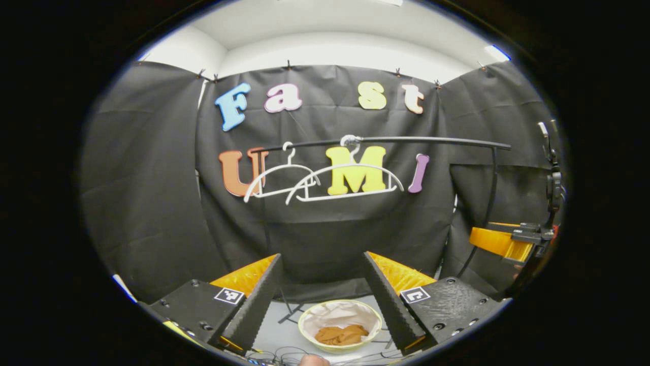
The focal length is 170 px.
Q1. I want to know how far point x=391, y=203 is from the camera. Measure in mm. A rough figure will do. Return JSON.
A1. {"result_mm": 864}

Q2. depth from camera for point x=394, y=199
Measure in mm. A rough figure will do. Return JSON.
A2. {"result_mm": 859}

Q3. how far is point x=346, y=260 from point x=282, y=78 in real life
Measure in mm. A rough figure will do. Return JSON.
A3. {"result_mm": 1343}

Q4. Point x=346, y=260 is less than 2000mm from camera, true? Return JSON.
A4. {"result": true}

